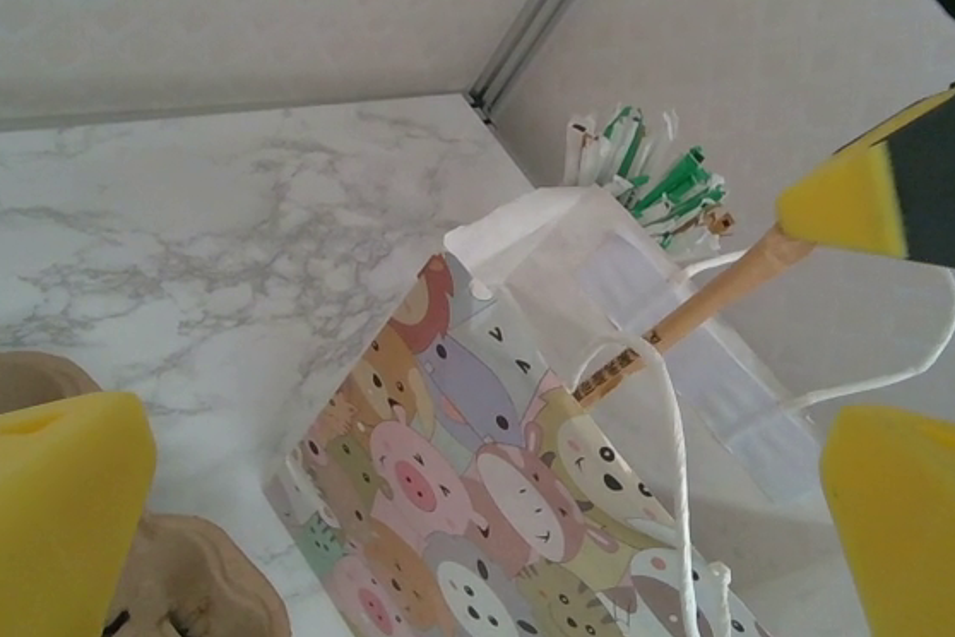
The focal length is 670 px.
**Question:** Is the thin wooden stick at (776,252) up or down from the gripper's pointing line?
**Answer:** Down

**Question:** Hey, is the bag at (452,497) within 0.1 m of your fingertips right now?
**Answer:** No

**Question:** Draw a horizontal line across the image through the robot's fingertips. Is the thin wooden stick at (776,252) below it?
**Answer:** No

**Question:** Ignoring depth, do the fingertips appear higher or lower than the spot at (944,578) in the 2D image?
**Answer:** Higher

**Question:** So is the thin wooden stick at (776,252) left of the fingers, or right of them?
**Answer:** Right

